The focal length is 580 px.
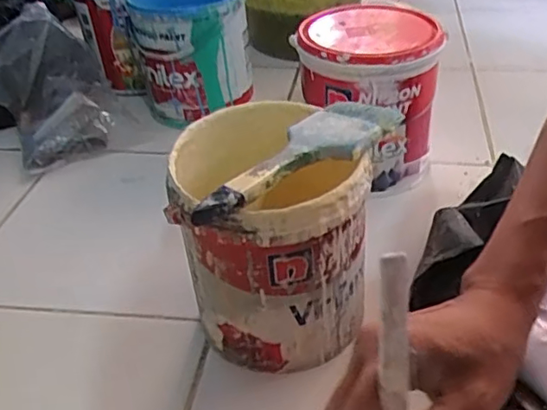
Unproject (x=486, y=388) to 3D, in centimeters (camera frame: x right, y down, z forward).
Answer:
(9.7, 8.4, 26.0)

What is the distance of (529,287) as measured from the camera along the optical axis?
11.61 inches

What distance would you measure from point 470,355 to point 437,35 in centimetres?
50.7

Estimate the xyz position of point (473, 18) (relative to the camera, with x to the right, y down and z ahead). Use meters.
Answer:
(0.437, -0.406, 1.255)

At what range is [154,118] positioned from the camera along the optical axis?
0.959 m

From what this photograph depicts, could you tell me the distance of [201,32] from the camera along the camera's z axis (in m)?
0.849

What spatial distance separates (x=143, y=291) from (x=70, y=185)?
0.255 metres

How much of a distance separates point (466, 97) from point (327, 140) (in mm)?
622

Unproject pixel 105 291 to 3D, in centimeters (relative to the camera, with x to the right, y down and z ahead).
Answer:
(-18.4, 9.5, 65.0)

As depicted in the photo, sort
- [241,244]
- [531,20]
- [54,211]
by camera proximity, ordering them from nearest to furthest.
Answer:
[241,244] → [54,211] → [531,20]

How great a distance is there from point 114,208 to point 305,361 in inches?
14.25

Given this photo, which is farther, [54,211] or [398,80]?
[54,211]

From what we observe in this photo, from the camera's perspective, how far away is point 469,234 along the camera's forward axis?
547mm

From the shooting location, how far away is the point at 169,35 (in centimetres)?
84.7

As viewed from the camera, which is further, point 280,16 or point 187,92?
point 280,16

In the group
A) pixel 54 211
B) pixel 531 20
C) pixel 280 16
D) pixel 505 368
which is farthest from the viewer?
pixel 531 20

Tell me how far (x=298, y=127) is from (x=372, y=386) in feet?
0.945

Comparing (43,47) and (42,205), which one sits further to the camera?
(43,47)

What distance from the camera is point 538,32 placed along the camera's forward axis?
1.244m

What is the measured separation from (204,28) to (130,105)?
206mm

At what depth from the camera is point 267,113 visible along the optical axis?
567 mm

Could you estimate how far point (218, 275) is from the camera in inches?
19.21

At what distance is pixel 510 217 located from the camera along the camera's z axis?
13.06 inches
